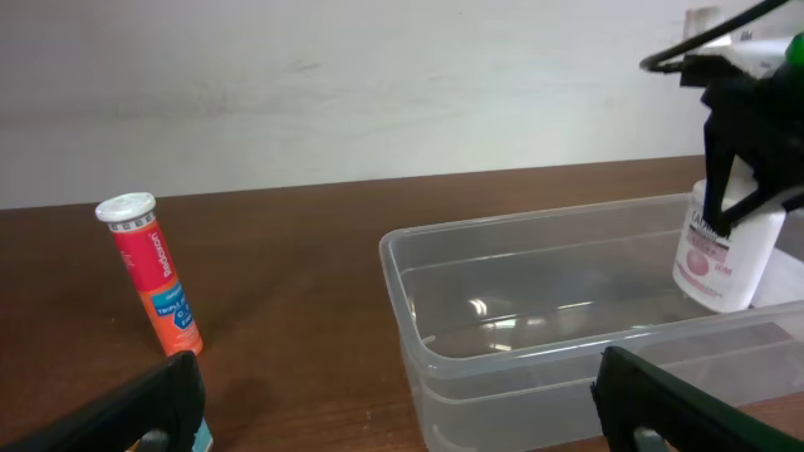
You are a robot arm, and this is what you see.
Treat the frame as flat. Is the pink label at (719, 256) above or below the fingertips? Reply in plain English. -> The pink label at (719, 256) appears above the fingertips in the frame.
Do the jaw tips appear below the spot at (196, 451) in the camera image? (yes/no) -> No.
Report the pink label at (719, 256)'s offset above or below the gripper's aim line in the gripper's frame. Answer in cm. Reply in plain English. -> Shift 8 cm down.
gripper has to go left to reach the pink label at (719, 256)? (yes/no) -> no
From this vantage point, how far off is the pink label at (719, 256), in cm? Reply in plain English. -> 31 cm or so.
